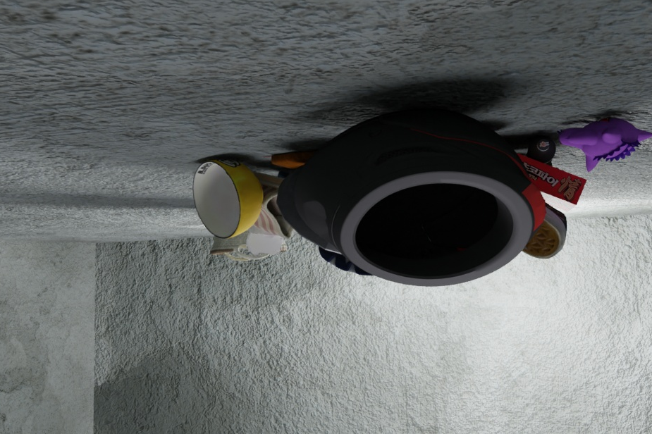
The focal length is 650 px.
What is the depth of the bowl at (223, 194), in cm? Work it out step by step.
Opposite edges: (227, 160), (227, 238)
Real span ≈ 11.6 cm
Span in the image = 238 - 160 = 78 px
Depth = focal length · real span / span in the image = 650 · 11.6 / 78 = 96.7 cm
